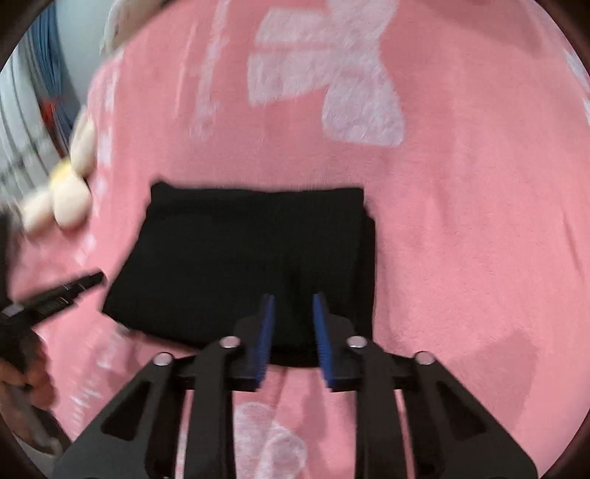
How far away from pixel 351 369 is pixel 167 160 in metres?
0.366

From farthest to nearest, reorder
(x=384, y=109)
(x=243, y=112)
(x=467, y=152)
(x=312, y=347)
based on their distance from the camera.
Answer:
(x=243, y=112) → (x=384, y=109) → (x=467, y=152) → (x=312, y=347)

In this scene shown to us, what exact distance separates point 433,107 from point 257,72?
0.737 feet

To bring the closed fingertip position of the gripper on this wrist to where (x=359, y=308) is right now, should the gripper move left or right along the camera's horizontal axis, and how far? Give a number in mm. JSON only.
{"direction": "right", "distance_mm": 46}

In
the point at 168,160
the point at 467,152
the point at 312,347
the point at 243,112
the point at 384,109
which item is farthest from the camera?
the point at 168,160

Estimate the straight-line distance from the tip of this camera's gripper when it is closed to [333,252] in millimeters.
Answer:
56

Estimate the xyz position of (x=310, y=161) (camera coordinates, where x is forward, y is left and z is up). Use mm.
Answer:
(249, -22, 89)

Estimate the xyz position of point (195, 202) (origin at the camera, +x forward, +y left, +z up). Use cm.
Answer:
(25.1, 11.2, 4.4)

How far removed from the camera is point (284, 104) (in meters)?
0.247

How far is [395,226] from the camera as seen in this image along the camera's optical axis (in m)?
0.207

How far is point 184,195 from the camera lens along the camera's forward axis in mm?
260

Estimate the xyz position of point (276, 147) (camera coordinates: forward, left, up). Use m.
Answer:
(0.259, 0.017, 0.110)

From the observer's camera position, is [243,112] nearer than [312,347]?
No

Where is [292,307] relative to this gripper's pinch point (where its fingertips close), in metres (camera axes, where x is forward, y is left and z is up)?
(0.027, 0.000, -0.012)

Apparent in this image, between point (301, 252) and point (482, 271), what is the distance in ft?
0.527

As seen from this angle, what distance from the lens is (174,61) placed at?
26.8cm

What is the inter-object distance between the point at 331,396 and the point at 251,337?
99mm

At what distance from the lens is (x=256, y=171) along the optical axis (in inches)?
10.55

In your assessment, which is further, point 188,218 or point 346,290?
point 188,218

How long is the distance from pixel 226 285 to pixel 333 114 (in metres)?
0.215

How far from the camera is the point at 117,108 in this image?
34.5cm

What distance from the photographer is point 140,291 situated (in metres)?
0.196

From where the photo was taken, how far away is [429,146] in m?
0.195

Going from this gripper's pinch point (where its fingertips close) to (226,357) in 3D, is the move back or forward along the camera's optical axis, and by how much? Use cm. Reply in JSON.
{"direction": "back", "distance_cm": 6.0}

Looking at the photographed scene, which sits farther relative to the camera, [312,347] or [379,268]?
[379,268]

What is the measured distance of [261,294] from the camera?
0.171 m

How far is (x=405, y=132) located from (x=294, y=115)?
130 millimetres
